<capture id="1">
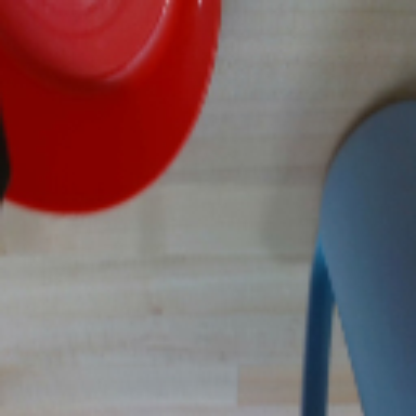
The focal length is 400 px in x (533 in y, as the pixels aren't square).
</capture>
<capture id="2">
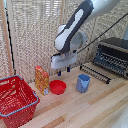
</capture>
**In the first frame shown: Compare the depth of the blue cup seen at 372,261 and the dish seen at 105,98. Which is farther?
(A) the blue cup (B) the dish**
B

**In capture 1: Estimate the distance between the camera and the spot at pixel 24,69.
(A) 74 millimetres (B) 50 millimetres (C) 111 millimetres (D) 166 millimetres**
D

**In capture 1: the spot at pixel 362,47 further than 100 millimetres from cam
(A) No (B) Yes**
B

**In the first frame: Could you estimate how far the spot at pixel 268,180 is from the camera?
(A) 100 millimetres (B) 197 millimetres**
B

